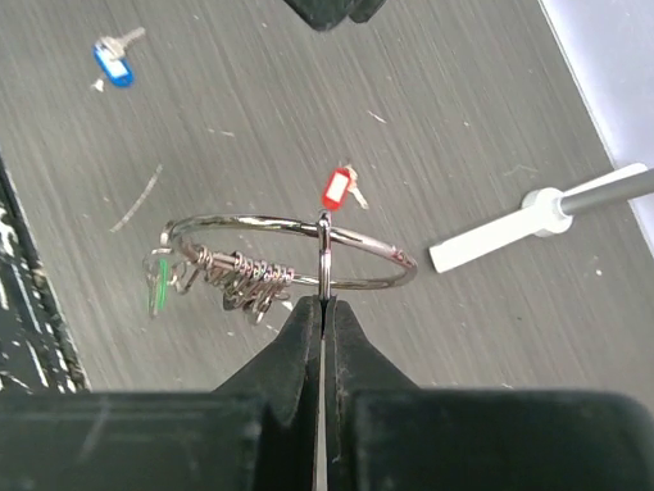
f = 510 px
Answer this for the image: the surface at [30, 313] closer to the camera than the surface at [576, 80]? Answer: Yes.
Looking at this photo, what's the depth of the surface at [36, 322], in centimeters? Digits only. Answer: 42.6
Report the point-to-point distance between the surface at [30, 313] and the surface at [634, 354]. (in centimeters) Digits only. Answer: 69.5
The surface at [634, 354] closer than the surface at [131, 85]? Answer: No.
